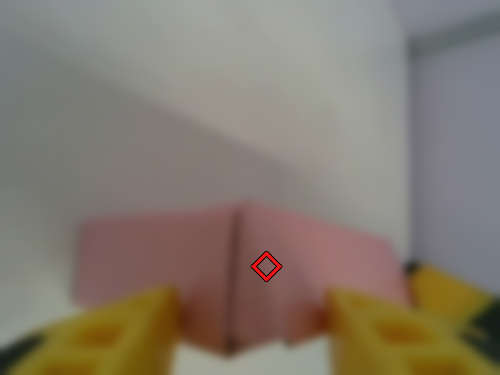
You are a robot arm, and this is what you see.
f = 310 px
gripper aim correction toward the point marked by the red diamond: 0.3 cm to the right, 1.2 cm up
